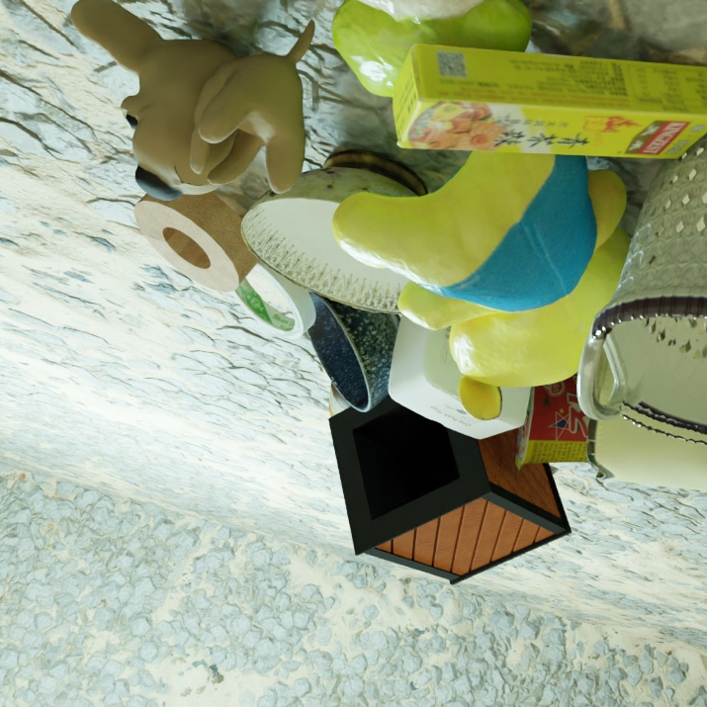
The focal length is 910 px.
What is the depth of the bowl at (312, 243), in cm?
58.6
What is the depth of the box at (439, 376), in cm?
74.0
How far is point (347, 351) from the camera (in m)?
0.735
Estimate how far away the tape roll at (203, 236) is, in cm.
68.0
